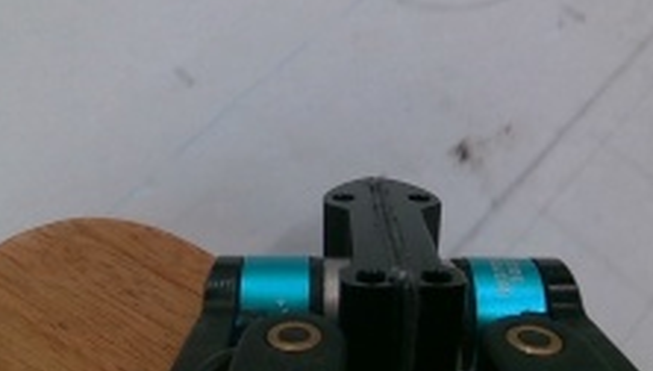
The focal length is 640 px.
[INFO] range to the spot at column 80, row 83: 129 millimeters
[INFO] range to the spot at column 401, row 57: 132 millimeters
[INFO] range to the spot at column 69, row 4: 137 millimeters
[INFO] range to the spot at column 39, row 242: 108 millimeters
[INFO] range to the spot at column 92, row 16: 136 millimeters
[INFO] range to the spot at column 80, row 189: 119 millimeters
